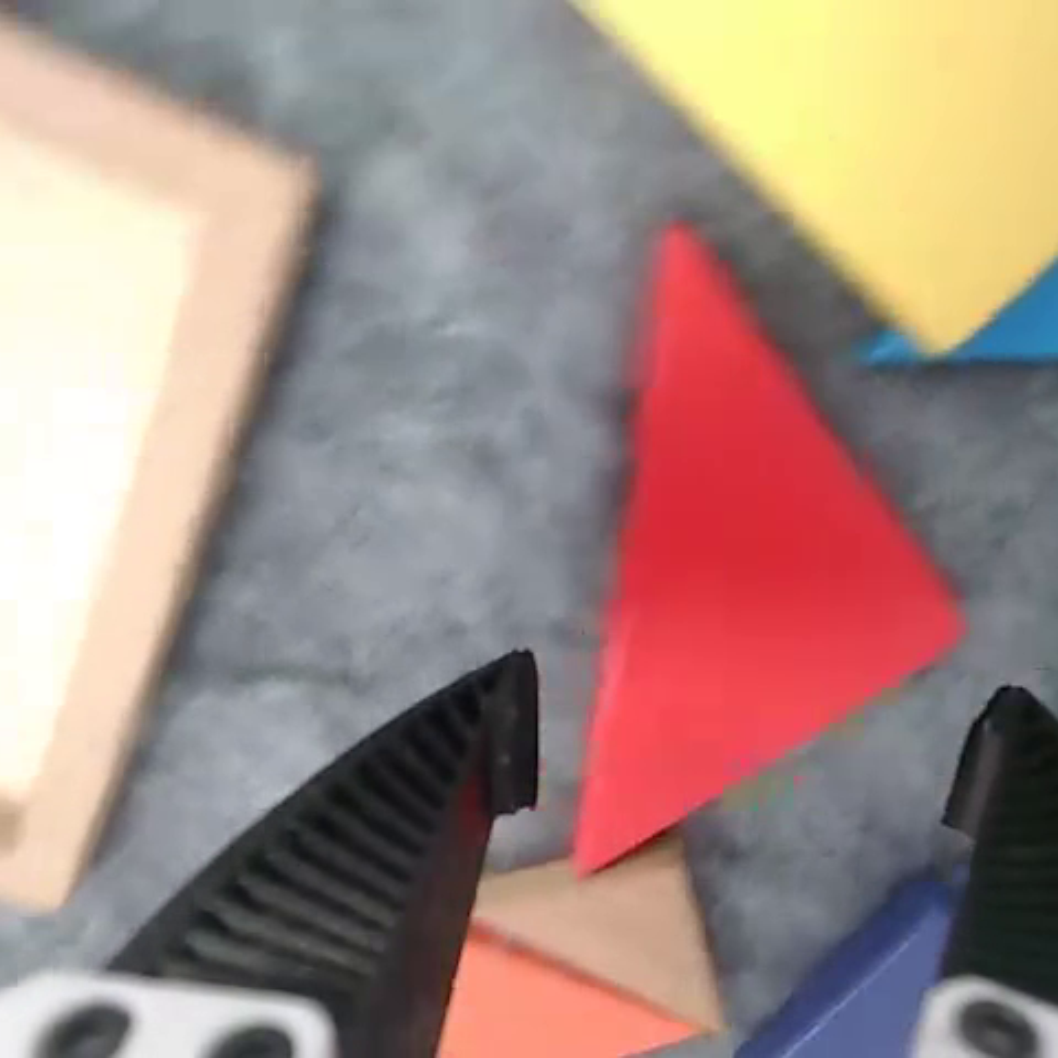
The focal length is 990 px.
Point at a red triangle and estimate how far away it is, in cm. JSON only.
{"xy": [746, 585], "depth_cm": 13.4}
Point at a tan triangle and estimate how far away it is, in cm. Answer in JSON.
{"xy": [618, 926], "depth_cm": 15.3}
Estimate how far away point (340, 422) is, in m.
0.134
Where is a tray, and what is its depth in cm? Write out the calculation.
Position in the image: (208, 472)
Edge pixels: (95, 65), (95, 836)
Size in pixels = 836 - 65 = 771 px
Physical size ≈ 10.7 cm
Depth = focal length · physical size / size in pixels = 990 · 10.7 / 771 = 13.7 cm
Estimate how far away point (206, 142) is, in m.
0.112
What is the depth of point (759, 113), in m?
0.107
